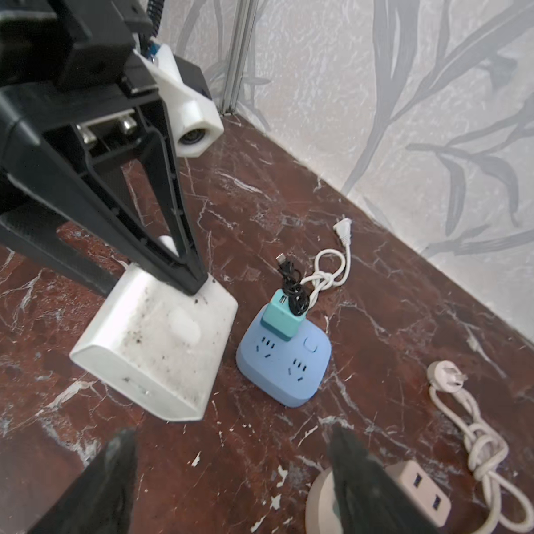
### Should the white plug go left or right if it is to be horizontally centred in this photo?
right

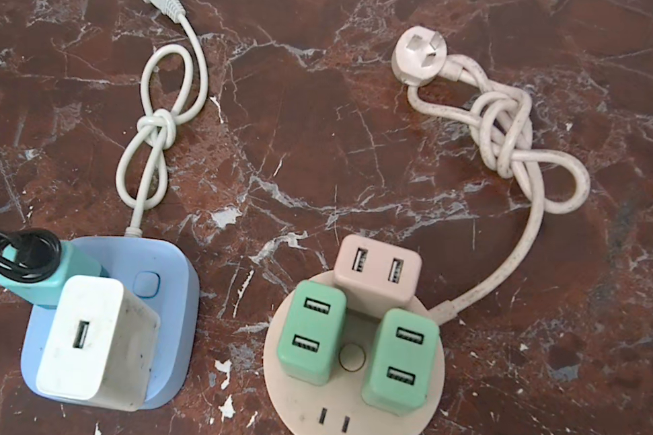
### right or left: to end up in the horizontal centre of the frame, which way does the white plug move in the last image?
right

